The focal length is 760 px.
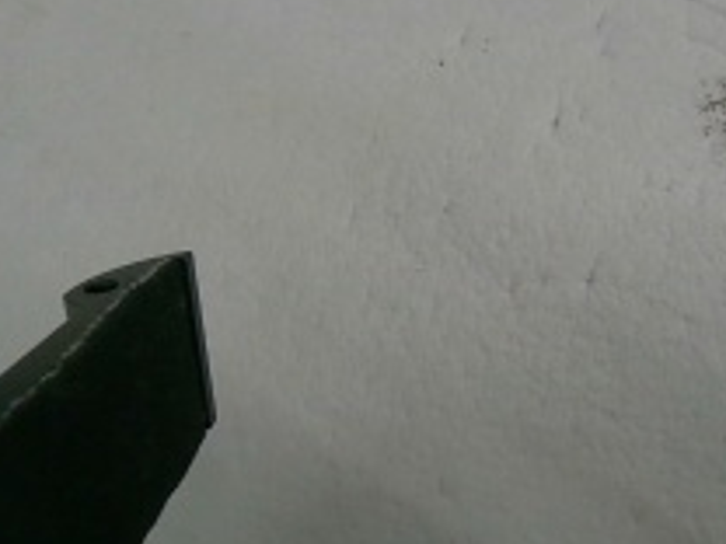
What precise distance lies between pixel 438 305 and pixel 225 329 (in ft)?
0.123

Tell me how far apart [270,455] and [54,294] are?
52 millimetres

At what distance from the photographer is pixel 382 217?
143 mm

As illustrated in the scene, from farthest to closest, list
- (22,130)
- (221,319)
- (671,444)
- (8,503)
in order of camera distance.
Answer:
(22,130)
(221,319)
(671,444)
(8,503)

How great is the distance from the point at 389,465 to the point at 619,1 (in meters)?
0.106

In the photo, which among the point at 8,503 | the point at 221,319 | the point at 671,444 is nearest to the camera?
the point at 8,503

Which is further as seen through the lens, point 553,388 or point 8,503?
point 553,388

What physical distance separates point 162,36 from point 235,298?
6.4 cm

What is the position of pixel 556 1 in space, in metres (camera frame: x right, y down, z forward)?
(0.041, -0.058, 0.156)

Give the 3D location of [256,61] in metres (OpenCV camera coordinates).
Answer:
(-0.022, -0.044, 0.162)

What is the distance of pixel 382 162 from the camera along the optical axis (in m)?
0.148

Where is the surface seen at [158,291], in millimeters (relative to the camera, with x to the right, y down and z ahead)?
(-22, 2, 90)

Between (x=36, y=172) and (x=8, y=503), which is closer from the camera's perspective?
(x=8, y=503)

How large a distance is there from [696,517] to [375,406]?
54 millimetres

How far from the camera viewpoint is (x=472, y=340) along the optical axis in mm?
130

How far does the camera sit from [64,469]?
0.073 metres

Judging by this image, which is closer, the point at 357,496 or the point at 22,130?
the point at 357,496

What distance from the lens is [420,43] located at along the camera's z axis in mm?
157

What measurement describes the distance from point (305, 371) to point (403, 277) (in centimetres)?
2.4

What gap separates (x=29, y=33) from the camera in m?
0.174

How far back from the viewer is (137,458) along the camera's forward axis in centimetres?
8.4

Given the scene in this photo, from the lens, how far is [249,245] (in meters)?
0.145

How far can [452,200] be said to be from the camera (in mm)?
142
